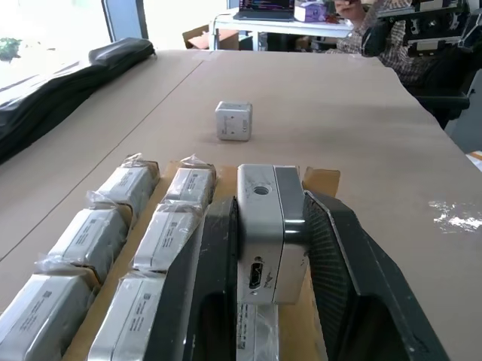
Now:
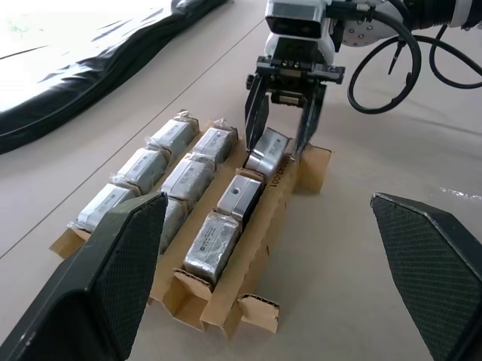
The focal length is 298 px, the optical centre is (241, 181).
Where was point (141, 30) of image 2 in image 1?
[55, 80]
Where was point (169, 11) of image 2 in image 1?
[88, 63]
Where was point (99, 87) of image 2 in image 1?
[0, 147]
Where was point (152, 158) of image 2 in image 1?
[105, 220]
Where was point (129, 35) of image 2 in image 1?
[39, 85]
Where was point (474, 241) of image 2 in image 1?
on the gripper
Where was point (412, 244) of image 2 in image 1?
on the gripper
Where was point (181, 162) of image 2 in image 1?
[155, 218]
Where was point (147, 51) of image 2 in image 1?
[65, 104]
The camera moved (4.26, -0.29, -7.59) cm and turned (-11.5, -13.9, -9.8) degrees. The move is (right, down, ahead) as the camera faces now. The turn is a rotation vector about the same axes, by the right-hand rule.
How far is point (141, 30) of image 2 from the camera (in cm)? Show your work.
Same point in image 1: (55, 80)
Lens distortion: small
With the camera's turn undone = (55, 80) rotated by (11.5, 13.9, 9.8) degrees = (155, -2)
Parallax in y = -2 - 30 = -32 px
Pixels from centre = -2 - 181 = -183 px
Depth = (focal length * move down - pixels from centre * move ahead) / parallax = (298 * (-0.29) - (-183) * (-7.59)) / (-32) = (-86.42 - 1388.97) / (-32) = -1475.39 / (-32) = 46.1 cm
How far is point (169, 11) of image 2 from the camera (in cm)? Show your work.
Same point in image 1: (88, 63)
Lens distortion: small
With the camera's turn undone = (88, 63) rotated by (11.5, 13.9, 9.8) degrees = (186, -19)
Parallax in y = -19 - 11 = -30 px
Pixels from centre = -19 - 181 = -200 px
Depth = (focal length * move down - pixels from centre * move ahead) / parallax = (298 * (-0.29) - (-200) * (-7.59)) / (-30) = (-86.42 - 1518) / (-30) = -1604.42 / (-30) = 53.5 cm
